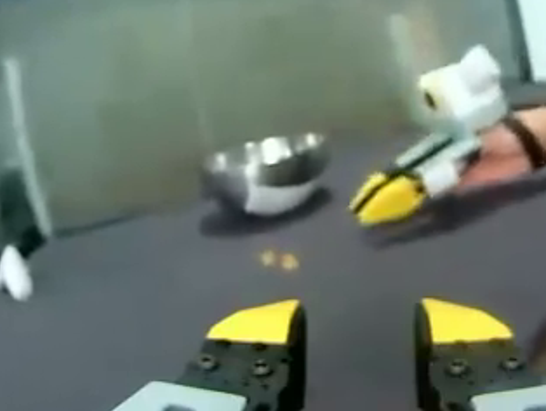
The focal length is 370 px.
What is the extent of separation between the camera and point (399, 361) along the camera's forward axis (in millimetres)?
201

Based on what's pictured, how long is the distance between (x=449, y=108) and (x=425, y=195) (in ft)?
0.288

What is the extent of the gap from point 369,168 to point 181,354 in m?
0.496

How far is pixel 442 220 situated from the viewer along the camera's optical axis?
0.364 metres

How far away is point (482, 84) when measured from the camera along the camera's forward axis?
30.0cm

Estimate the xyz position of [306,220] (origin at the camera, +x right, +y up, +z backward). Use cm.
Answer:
(4.3, -1.9, -47.9)

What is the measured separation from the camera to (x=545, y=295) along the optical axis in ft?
0.643

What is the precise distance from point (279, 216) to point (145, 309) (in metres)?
0.243

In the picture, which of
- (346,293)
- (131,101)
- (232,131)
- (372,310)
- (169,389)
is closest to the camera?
(169,389)

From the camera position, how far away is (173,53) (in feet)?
2.435

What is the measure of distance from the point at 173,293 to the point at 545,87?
136.4 cm

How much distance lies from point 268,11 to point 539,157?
72.2 cm

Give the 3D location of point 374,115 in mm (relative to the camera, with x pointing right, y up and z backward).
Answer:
(289, 254, -1000)

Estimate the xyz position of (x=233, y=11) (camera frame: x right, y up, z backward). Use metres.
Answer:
(-0.109, 0.442, -0.777)

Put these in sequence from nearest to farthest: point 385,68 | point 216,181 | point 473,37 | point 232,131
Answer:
point 216,181, point 232,131, point 385,68, point 473,37

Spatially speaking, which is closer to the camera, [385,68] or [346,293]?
[346,293]

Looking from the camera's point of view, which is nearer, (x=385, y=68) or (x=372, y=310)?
(x=372, y=310)

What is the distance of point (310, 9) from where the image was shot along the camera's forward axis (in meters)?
0.853

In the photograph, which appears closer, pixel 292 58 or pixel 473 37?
pixel 292 58

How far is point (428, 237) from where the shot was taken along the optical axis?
33.8 centimetres

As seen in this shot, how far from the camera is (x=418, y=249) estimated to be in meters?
0.322

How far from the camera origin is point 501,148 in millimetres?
319

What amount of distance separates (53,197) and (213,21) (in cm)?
53.4
